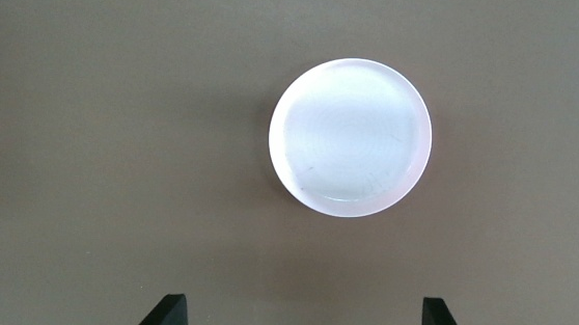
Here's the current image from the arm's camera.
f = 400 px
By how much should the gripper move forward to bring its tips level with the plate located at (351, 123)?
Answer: ~30.7 centimetres.
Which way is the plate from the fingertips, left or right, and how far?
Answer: Right 3.3 centimetres.
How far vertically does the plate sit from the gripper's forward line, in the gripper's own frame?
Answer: Up 6.8 centimetres.
